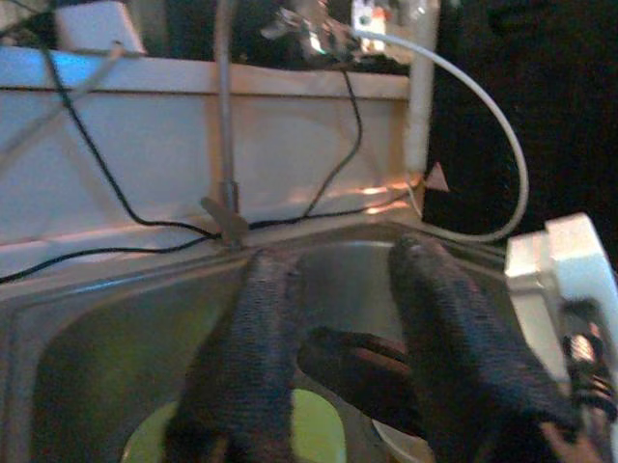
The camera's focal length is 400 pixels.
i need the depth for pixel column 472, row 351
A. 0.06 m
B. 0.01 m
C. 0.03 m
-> A. 0.06 m
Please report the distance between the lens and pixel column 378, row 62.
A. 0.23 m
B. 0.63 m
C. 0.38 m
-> B. 0.63 m
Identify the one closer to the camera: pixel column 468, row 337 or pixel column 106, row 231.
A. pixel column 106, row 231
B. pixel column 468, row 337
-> B. pixel column 468, row 337
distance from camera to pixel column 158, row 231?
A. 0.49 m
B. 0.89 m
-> A. 0.49 m
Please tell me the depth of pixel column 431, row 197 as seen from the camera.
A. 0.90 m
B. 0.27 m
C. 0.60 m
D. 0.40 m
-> C. 0.60 m
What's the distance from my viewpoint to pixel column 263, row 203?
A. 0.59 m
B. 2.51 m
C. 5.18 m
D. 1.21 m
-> A. 0.59 m
